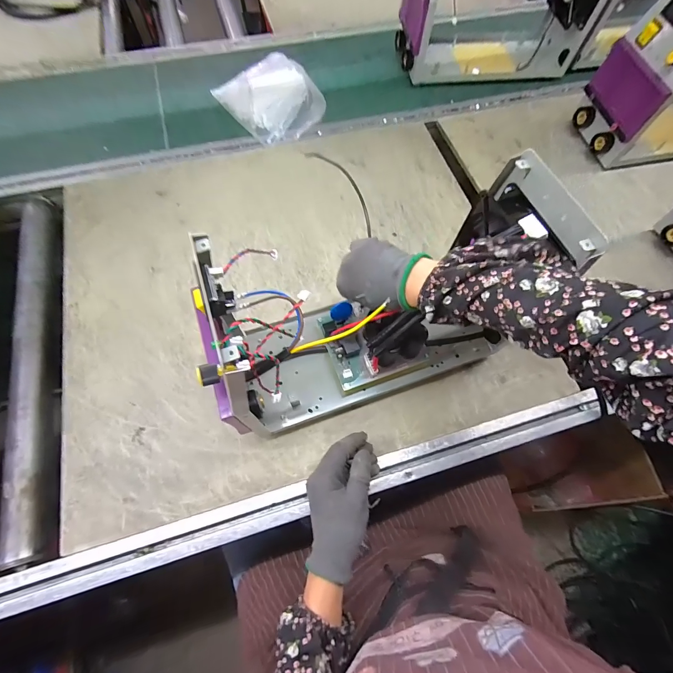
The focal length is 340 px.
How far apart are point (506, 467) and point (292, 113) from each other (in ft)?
3.722

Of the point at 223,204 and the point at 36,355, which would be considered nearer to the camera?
the point at 36,355

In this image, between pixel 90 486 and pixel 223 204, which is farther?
pixel 223 204

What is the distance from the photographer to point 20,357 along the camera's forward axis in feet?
1.672

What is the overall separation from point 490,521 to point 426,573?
16.8cm

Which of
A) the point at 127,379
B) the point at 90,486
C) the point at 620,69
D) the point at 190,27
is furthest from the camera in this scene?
the point at 190,27

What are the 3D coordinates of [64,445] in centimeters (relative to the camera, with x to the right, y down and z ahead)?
(-34.7, 13.9, 43.8)

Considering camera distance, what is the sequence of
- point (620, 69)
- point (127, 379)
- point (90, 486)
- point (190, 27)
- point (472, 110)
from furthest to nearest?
1. point (190, 27)
2. point (472, 110)
3. point (620, 69)
4. point (127, 379)
5. point (90, 486)

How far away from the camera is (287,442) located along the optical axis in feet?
1.498

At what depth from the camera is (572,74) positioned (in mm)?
814

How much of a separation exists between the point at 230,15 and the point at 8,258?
2.712 feet

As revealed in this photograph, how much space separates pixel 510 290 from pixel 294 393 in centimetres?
29.6

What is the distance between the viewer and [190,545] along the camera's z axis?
40.1 centimetres

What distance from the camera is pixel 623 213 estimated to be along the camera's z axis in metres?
0.621

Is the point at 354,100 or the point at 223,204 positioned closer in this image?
the point at 223,204

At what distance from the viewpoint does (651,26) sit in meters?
0.554

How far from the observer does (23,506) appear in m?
0.430

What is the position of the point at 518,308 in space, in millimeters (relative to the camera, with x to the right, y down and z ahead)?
(146, -22, 276)

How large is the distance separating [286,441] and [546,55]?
1000mm

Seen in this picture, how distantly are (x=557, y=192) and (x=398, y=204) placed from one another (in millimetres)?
334

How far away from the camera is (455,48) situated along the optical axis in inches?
32.59

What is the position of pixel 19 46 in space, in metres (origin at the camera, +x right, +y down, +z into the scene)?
(-0.754, -0.690, 0.819)

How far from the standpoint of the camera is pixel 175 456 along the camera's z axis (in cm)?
44.3
